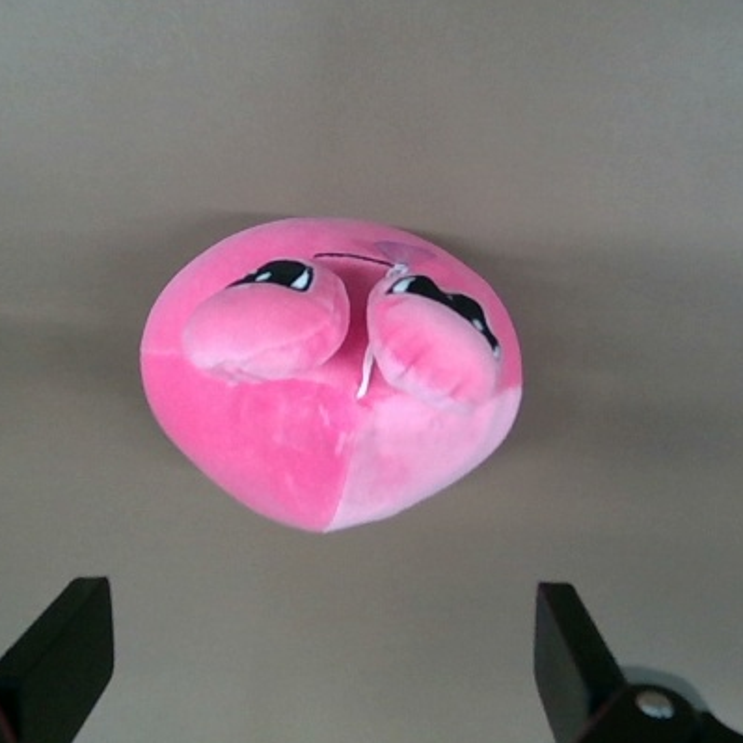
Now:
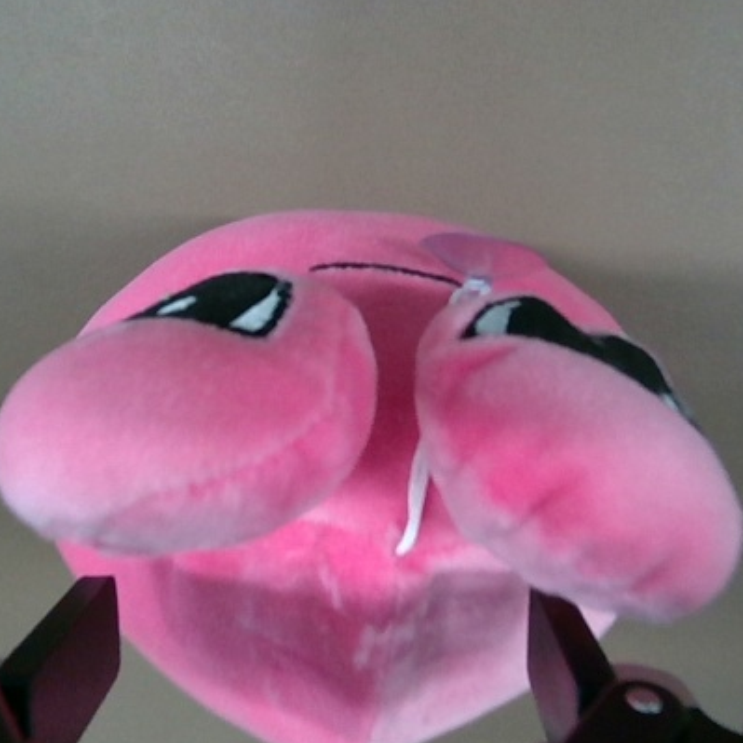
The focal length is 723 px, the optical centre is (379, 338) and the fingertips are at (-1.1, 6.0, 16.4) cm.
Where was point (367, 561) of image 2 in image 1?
[342, 401]
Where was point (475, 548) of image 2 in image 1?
[398, 401]
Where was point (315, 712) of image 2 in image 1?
[311, 487]
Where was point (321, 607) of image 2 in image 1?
[319, 426]
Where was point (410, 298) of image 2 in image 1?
[366, 273]
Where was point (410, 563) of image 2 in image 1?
[363, 402]
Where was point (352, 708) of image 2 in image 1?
[332, 481]
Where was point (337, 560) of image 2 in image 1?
[327, 401]
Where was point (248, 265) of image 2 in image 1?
[282, 254]
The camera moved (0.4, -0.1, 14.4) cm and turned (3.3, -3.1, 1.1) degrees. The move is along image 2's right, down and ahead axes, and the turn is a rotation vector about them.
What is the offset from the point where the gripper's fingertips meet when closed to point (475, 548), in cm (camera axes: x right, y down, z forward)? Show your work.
In image 1: (398, 401)
Lens distortion: small
Without the rotation = (398, 401) rotated by (-3.3, 3.1, -1.1) degrees = (439, 443)
Disparity in y = 443 - 548 = -105 px
Pixels from centre = 443 - 338 = 105 px
Depth = (focal length × move down - pixels from centre × move ahead) / disparity = (723 × (-0.1) - 105 × 14.4) / (-105) = (-72.3 - 1512) / (-105) = -1584.3 / (-105) = 15.1 cm
Right of the camera = (x - centre x) × depth / focal length = (475 - 379) × 15.1 / 723 = 2.0 cm
Down from the camera = (y - centre y) × depth / focal length = (548 - 338) × 15.1 / 723 = 4.4 cm
From the fingertips = (right, down, depth) - fingertips = (2.0, 4.4, 15.1) - (-1.1, 6.0, 16.4) = (3.1, -1.6, -1.3) cm
Would the fingertips close on that exact spot? maybe
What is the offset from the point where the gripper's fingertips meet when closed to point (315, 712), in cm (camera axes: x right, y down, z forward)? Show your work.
In image 1: (311, 487)
Lens distortion: small
Without the rotation = (311, 487) rotated by (-3.3, 3.1, -1.1) degrees = (353, 531)
Disparity in y = 531 - 712 = -181 px
Pixels from centre = 531 - 338 = 193 px
Depth = (focal length × move down - pixels from centre × move ahead) / disparity = (723 × (-0.1) - 193 × 14.4) / (-181) = (-72.3 - 2779.2) / (-181) = -2851.5 / (-181) = 15.8 cm
Right of the camera = (x - centre x) × depth / focal length = (315 - 379) × 15.8 / 723 = -1.4 cm
Down from the camera = (y - centre y) × depth / focal length = (712 - 338) × 15.8 / 723 = 8.2 cm
From the fingertips = (right, down, depth) - fingertips = (-1.4, 8.2, 15.8) - (-1.1, 6.0, 16.4) = (-0.3, 2.2, -0.6) cm
Would the fingertips close on that exact spot? no
